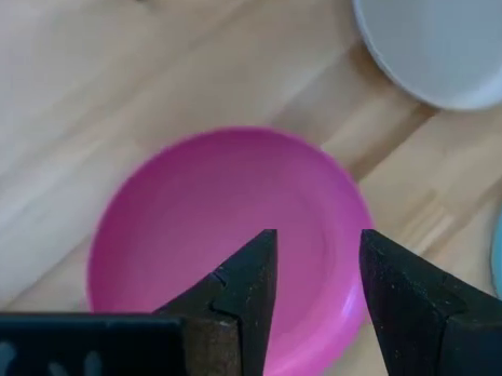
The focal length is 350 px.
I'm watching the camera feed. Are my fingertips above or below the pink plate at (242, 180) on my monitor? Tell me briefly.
The fingertips appear below the pink plate at (242, 180) in the frame.
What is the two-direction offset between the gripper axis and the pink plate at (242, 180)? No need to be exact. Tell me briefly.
Move 5 centimetres to the left and 3 centimetres down.
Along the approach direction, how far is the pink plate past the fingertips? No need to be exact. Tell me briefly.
14 centimetres more.
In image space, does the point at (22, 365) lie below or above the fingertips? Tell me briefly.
The point at (22, 365) appears below the fingertips in the image.
